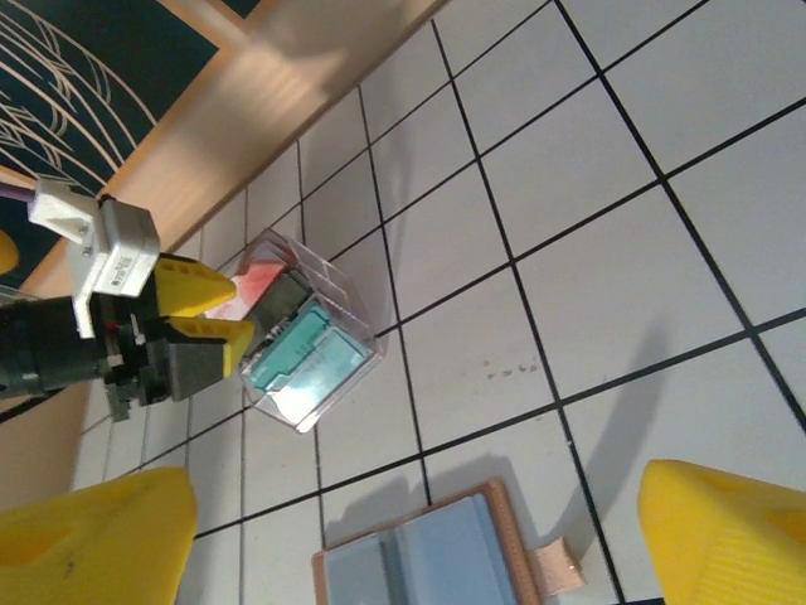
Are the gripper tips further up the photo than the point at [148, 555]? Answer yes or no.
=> Yes
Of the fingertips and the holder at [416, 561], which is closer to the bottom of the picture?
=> The holder at [416, 561]
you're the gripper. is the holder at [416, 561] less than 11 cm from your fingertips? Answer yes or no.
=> No
